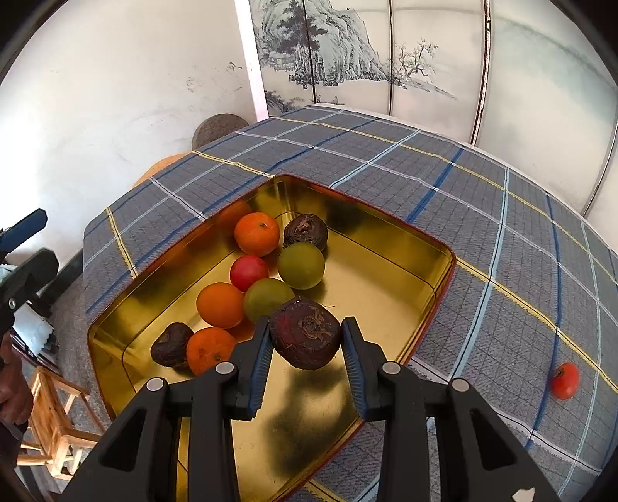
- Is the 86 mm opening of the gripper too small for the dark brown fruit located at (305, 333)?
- No
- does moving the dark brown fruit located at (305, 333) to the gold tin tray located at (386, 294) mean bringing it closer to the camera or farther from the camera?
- Farther
